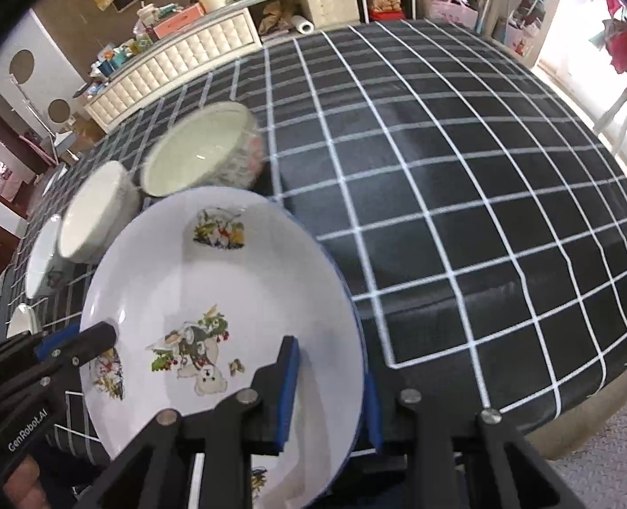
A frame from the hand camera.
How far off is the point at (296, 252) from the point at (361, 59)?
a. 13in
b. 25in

a. 13in

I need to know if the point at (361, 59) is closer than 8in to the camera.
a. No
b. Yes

a. No

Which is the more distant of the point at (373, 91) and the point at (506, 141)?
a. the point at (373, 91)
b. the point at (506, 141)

a. the point at (373, 91)

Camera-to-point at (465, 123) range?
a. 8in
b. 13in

a. 8in

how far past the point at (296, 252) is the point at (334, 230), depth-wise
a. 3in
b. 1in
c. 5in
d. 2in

a. 3in

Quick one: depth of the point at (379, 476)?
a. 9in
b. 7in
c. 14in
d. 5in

d. 5in

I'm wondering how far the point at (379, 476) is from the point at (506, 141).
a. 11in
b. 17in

a. 11in

